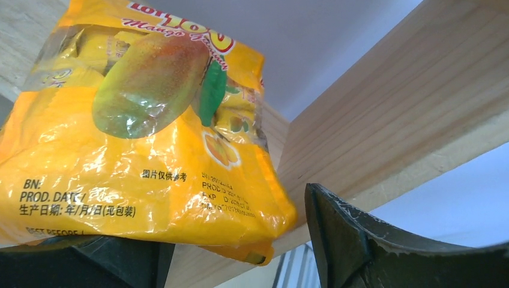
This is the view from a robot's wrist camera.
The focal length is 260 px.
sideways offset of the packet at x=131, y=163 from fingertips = Left: 3.7cm
